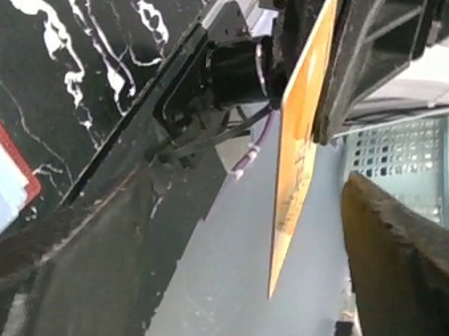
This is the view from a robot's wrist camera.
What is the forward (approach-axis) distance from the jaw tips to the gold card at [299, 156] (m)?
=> 0.011 m
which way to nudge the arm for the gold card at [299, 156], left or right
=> Right
